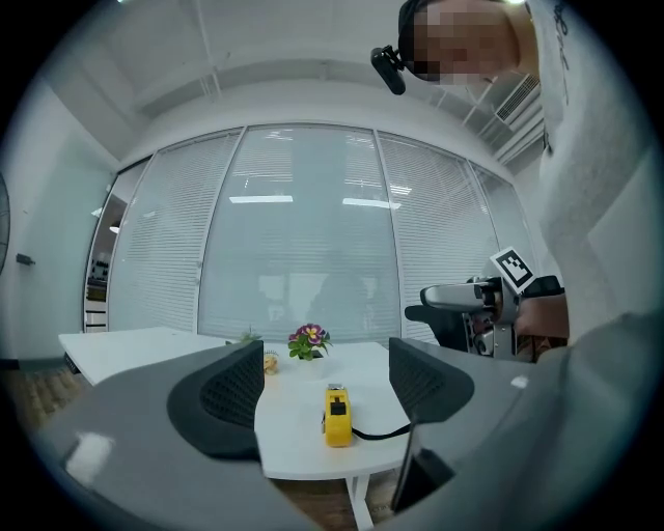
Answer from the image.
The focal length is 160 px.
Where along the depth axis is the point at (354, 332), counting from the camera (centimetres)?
73.4 cm
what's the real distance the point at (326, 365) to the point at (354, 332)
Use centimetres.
30.1 cm
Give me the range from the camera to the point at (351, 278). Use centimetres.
78.9 cm
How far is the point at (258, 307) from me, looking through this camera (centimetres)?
71.1 cm
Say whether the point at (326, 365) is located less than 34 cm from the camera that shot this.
no
